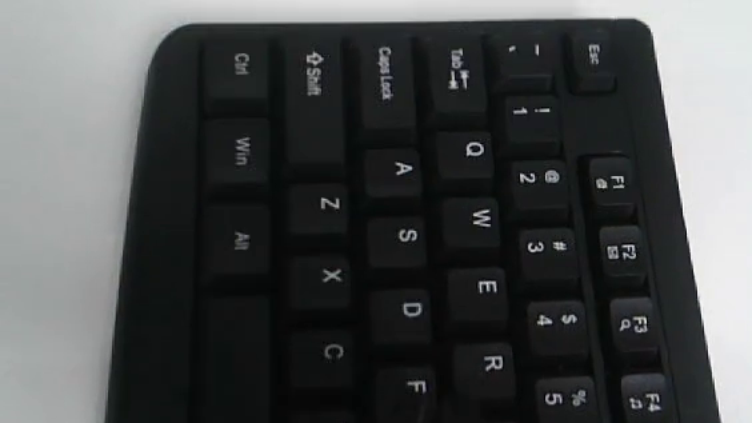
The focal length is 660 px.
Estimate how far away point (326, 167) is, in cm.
16.6
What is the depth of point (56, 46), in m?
0.189
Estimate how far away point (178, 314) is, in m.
0.157
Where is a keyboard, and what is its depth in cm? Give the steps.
Pixel: (380, 212)
Endpoints: (116, 331), (702, 328)
Apparent size = √((702 − 116)² + (331 − 328)²) = 586 px
Physical size ≈ 14.3 cm
Depth = focal length × physical size ÷ apparent size = 660 × 14.3 ÷ 586 = 16.1 cm
